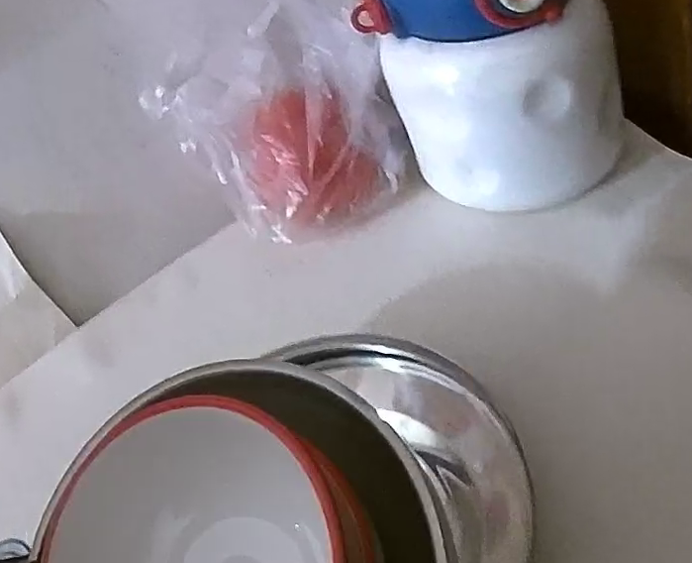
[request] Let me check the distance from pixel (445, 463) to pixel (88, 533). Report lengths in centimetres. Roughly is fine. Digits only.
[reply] 13
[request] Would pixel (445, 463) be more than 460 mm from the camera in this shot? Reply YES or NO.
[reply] NO
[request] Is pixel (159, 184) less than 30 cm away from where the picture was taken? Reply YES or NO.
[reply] NO
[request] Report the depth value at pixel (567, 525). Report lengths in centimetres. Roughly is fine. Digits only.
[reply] 25
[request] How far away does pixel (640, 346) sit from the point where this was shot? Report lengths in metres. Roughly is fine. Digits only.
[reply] 0.29
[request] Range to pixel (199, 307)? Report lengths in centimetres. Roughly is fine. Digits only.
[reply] 40
